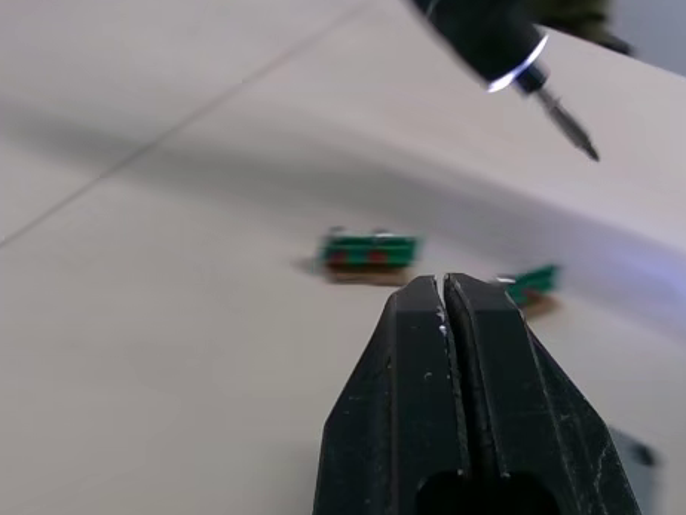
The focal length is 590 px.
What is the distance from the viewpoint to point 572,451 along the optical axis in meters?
0.060

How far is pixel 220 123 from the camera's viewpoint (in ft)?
1.183

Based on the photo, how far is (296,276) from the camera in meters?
0.274

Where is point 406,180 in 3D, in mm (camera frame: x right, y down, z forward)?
(38, -46, 348)

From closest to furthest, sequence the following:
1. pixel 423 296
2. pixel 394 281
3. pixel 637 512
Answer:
pixel 637 512, pixel 423 296, pixel 394 281

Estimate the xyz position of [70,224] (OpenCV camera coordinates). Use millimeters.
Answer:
(-124, -15, 274)

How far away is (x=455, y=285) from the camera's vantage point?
0.272ft

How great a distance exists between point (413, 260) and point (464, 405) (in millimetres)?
214

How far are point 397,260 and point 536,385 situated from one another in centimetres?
21.2

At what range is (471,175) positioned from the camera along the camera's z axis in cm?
36.6

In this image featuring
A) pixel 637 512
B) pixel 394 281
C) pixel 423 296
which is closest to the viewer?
pixel 637 512

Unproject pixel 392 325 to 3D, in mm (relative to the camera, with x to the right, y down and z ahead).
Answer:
(6, 9, 74)

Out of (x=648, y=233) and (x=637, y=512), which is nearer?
(x=637, y=512)

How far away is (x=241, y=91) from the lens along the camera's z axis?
0.397 meters

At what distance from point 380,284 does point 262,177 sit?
0.097 m

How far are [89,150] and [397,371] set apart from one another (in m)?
0.297

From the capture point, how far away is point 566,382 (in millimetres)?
67

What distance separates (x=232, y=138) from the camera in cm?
35.0

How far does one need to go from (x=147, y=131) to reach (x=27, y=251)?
4.41 inches

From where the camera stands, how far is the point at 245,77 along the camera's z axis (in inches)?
16.34

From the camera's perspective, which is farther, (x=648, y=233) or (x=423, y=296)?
(x=648, y=233)

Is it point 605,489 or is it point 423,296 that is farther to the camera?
point 423,296

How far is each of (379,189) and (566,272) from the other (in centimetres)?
11.4
